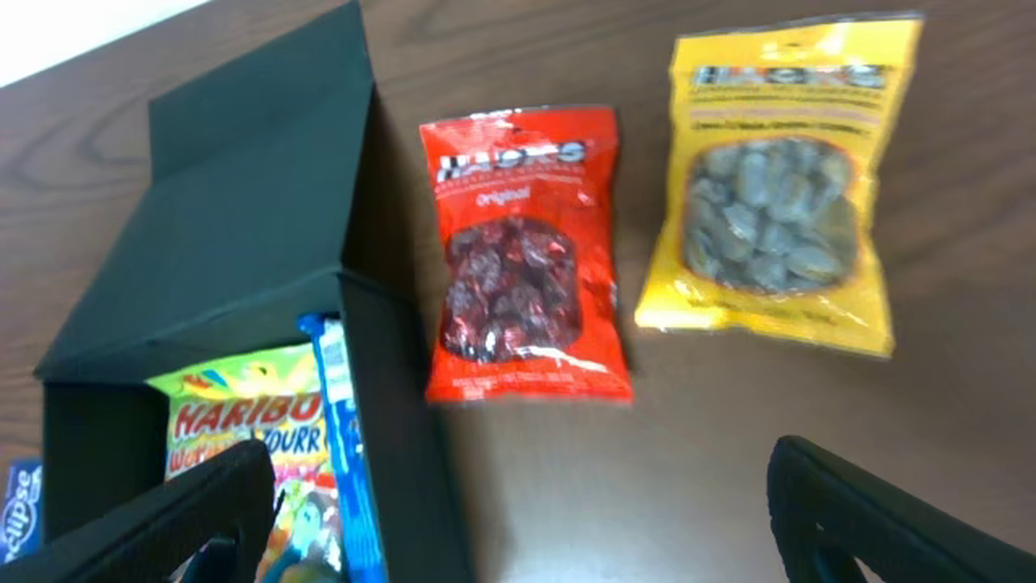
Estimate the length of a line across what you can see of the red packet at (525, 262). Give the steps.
Actual size ≈ 16.5 cm
Edge pixels: (522, 110), (529, 395)
Size in pixels = sqrt((529 - 522)^2 + (395 - 110)^2) = 285 px
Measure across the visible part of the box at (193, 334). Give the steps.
Actual size ≈ 20.4 cm
Edge pixels: (40, 366), (394, 294)
Size in pixels = sqrt((394 - 40)^2 + (366 - 294)^2) = 361 px
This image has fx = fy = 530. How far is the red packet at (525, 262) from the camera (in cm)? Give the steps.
Distance from the camera = focal length * actual size / size in pixels = 530 * 16.5 / 285 = 30.7 cm
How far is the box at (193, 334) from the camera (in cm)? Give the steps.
Distance from the camera = focal length * actual size / size in pixels = 530 * 20.4 / 361 = 30.0 cm
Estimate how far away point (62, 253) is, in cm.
42.6
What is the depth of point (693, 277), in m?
0.258
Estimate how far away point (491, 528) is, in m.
0.283
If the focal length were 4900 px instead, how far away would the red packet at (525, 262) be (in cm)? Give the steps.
Distance from the camera = focal length * actual size / size in pixels = 4900 * 16.5 / 285 = 283.7 cm
